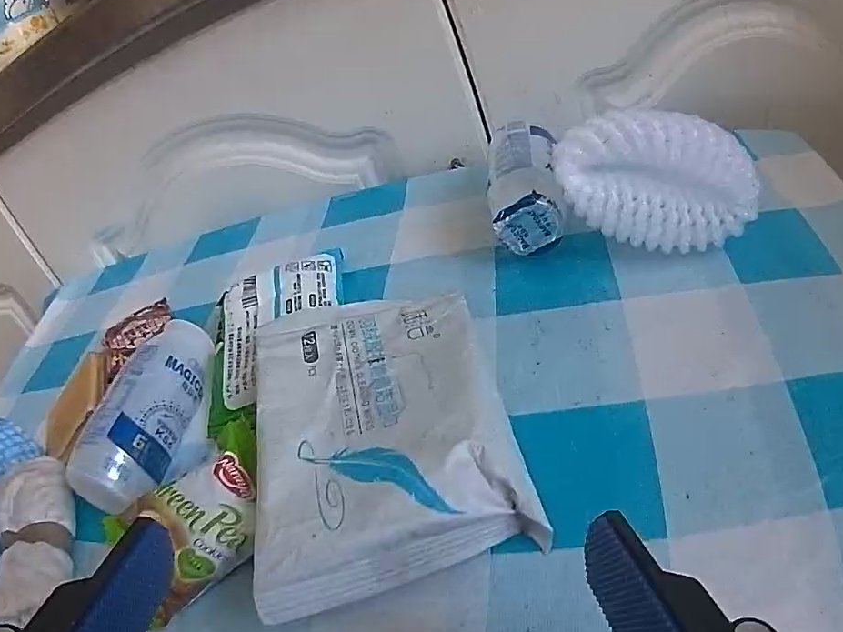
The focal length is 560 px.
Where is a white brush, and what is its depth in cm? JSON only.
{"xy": [658, 187], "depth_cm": 21.0}
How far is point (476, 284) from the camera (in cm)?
26.4
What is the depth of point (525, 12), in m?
0.28
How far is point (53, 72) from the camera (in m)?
0.30
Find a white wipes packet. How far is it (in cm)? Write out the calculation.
Pixel: (381, 442)
Opposite edges: (256, 474), (505, 406)
Size in the image = sqrt((505 - 256)^2 + (474 - 406)^2) = 258 px
Real size ≈ 8.8 cm
Distance from the camera = focal length * real size / size in the image = 560 * 8.8 / 258 = 19.1 cm
